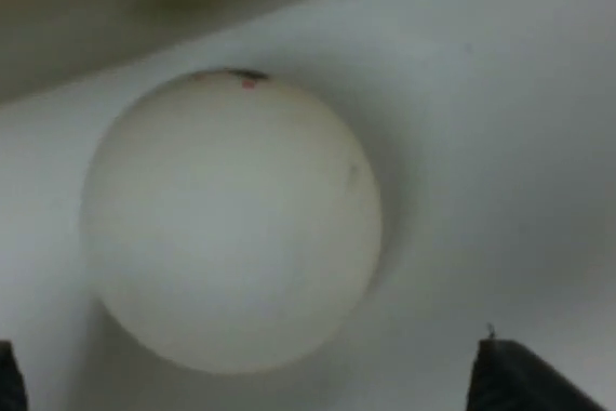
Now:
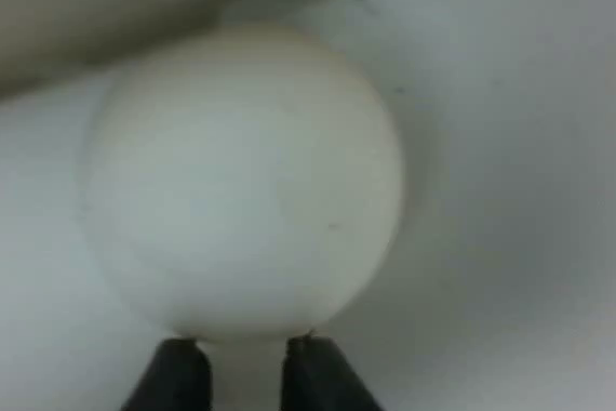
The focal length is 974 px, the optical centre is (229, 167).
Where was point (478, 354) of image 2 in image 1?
[547, 288]
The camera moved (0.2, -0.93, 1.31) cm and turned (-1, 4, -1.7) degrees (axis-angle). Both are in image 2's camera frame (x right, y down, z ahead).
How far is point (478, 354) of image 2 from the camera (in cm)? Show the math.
In image 1: (547, 288)
Lens distortion: small
Without the rotation = (547, 288) rotated by (1, -4, 1.7) degrees = (469, 277)
Disparity in y = 277 - 354 = -77 px
Pixels from centre = 277 - 167 = 110 px
Depth = (focal length * move down - pixels from centre * move ahead) / disparity = (974 * (-0.93) - 110 * 1.31) / (-77) = (-905.82 - 144.1) / (-77) = -1049.92 / (-77) = 13.6 cm
